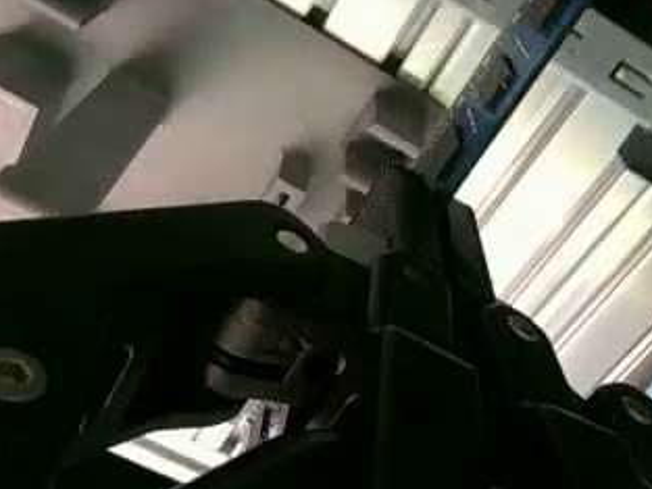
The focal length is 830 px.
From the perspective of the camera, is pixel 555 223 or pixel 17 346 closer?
pixel 17 346

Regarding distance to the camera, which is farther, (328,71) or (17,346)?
(328,71)

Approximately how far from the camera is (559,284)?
16.70 inches

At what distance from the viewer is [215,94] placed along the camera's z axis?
38.5 cm

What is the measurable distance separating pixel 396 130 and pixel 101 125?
0.398ft

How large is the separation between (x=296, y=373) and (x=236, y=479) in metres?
0.034

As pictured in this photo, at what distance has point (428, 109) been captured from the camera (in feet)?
1.250

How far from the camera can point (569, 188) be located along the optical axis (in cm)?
39.9

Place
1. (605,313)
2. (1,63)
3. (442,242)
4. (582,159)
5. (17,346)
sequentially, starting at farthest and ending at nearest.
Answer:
1. (605,313)
2. (582,159)
3. (1,63)
4. (442,242)
5. (17,346)

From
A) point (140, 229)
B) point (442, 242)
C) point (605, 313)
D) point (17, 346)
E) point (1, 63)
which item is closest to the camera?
point (17, 346)

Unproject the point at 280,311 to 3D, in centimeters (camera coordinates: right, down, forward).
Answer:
(-0.6, 0.9, 11.0)

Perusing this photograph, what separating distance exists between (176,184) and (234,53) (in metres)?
0.072

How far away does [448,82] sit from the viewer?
1.244ft

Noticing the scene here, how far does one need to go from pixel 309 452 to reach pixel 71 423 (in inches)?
0.97

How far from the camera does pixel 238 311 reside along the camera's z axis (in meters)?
0.108

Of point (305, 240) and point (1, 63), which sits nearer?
point (305, 240)

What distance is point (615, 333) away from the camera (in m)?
0.436

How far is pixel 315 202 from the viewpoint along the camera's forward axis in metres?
0.406

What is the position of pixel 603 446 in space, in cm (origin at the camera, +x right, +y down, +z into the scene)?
(3.3, 2.4, 9.7)

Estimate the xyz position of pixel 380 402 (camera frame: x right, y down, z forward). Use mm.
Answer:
(6, 17, 89)

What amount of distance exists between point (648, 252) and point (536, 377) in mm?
323

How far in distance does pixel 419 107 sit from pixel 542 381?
0.276 metres

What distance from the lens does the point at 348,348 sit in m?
0.110
